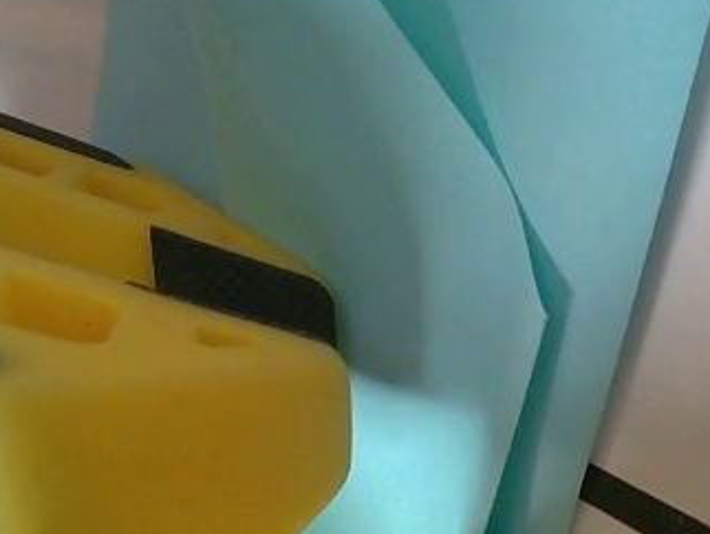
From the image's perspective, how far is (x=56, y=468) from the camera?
0.062 metres

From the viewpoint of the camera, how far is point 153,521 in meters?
0.070

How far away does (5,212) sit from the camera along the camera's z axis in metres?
0.096

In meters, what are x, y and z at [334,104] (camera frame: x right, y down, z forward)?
(-0.002, -0.019, 0.104)

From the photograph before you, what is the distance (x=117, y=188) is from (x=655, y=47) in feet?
0.217

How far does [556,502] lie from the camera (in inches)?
3.31

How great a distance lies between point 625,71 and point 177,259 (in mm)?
51

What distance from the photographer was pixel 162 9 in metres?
0.127

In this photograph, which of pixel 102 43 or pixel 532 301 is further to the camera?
pixel 102 43

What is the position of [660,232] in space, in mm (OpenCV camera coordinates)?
(27, -3, 76)

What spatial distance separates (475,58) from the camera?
0.090 m

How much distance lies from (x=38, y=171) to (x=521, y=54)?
0.059m

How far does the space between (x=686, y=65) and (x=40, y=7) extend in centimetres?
11.3

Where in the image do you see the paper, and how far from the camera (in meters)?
[475, 40], 0.090 meters

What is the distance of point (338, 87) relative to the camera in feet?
0.340

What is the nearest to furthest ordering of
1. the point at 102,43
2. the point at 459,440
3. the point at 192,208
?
the point at 459,440, the point at 192,208, the point at 102,43

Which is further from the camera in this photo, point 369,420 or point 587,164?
point 369,420

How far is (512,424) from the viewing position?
0.088 meters
